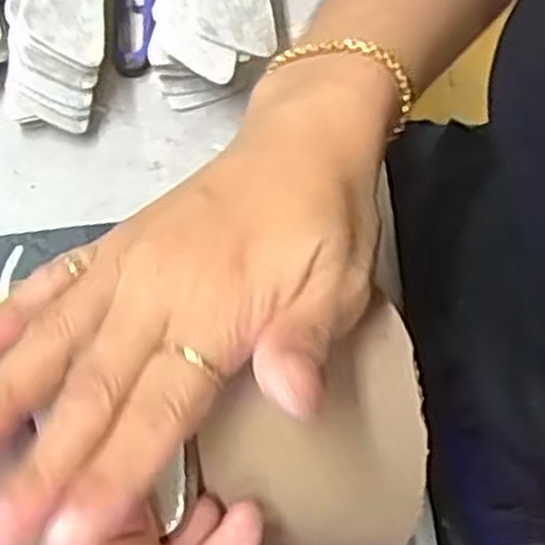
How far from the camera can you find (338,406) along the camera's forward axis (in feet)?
0.79

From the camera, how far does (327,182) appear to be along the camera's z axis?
0.25 m

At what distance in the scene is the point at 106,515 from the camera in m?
0.20

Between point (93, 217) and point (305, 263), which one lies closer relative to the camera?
point (305, 263)

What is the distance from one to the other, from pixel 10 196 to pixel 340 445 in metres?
0.23

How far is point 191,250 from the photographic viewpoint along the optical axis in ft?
0.77

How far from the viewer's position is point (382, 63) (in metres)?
0.28

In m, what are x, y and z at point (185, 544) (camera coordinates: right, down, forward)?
(-0.025, 0.078, 0.233)

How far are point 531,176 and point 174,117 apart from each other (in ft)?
0.63

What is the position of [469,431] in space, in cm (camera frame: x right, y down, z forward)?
(9.1, 7.5, 39.9)

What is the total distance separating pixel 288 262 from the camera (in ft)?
0.76

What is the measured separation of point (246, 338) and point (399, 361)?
2.14 inches

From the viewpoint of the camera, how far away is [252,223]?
9.42 inches

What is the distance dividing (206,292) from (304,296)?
0.03 metres

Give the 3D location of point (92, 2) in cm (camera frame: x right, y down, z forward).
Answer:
(-8.8, -13.2, 39.5)

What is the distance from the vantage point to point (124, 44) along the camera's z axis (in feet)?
1.39

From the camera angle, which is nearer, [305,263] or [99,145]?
[305,263]

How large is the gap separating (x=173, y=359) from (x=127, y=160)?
0.22 m

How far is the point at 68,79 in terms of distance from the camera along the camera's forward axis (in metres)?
0.39

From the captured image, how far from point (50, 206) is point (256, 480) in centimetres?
21.0
